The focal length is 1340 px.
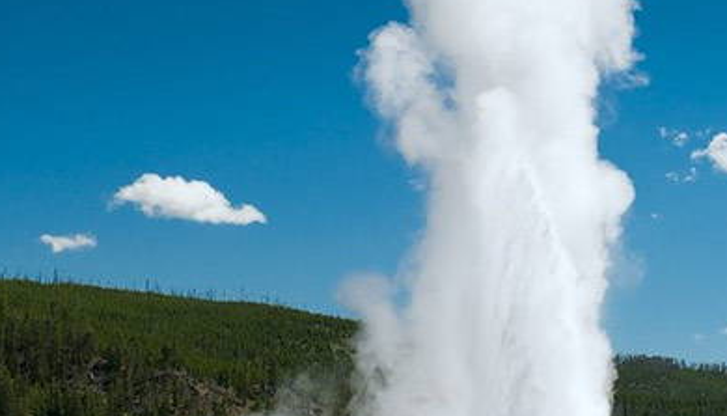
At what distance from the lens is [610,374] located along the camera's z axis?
1703 inches

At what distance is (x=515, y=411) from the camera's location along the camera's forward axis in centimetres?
4183

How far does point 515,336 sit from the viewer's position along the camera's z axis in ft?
144

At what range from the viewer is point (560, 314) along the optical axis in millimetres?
43830

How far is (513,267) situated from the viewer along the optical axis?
4595cm

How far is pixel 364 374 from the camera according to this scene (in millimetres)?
61205

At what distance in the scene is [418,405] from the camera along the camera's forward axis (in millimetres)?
49392

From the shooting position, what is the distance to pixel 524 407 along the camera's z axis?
41688mm

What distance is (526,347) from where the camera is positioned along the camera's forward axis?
143 ft
